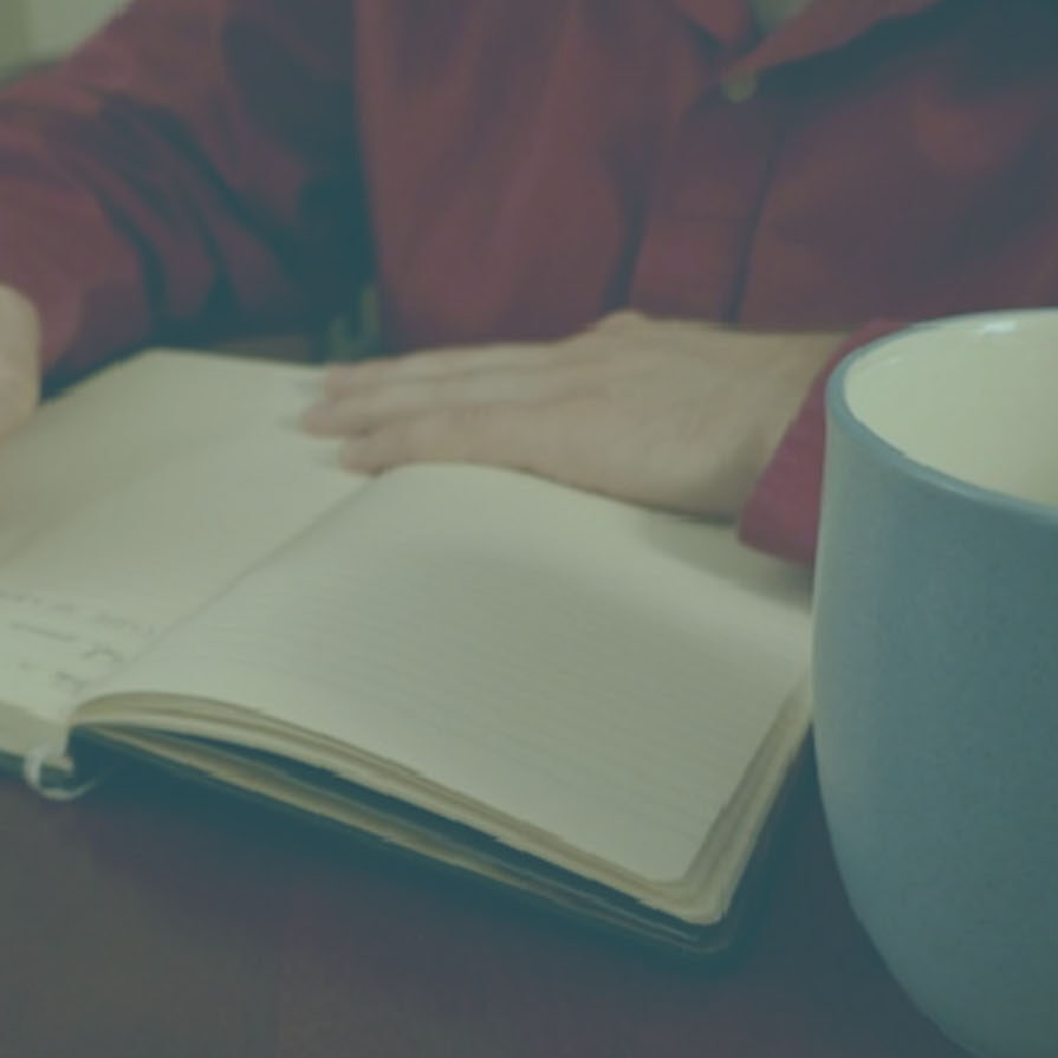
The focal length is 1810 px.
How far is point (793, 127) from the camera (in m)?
0.523
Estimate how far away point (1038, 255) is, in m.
0.501
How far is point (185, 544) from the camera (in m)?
0.423
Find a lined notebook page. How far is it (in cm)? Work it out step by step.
Location: (513, 654)
Opposite edges: (111, 679), (792, 689)
Size in the image = √((792 - 111)² + (689 - 679)²) = 681 px
Physical size ≈ 13.5 cm
Distance from the camera = focal length · physical size / size in the image = 1810 · 13.5 / 681 = 35.9 cm
